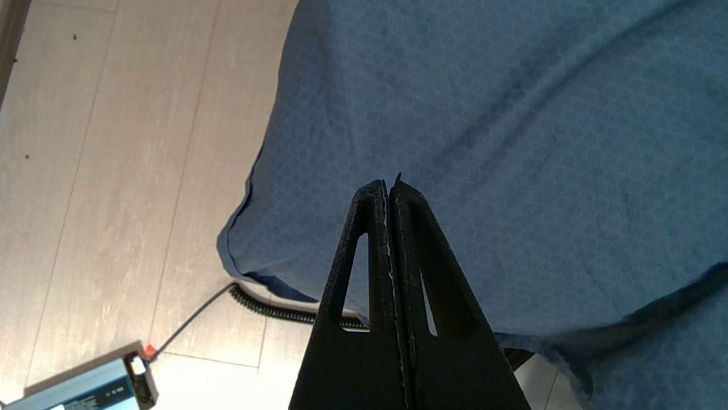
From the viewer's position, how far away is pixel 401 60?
0.799 feet

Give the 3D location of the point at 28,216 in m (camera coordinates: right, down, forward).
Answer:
(-0.730, 0.024, 0.928)

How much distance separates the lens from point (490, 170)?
0.239 metres

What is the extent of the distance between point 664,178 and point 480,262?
0.105m

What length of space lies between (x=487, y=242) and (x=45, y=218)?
101.8cm

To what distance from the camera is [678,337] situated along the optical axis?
25.1 cm

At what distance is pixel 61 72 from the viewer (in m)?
0.948

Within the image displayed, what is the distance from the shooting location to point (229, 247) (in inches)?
12.88

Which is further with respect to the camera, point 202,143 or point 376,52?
point 202,143

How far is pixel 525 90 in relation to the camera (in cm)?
23.0

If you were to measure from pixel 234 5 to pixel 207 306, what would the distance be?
25.75 inches

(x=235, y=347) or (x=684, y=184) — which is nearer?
(x=684, y=184)

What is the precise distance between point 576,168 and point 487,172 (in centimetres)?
4.7

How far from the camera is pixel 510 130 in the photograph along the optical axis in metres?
0.232

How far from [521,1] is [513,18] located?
0.010 m

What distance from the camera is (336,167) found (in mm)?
256

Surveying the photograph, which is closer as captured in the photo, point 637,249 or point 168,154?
point 637,249

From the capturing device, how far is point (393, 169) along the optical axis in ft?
0.821

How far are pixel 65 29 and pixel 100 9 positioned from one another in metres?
0.091

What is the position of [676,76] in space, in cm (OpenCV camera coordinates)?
(16.0, -6.6, 23.2)

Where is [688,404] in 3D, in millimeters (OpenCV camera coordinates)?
(176, 108, 242)
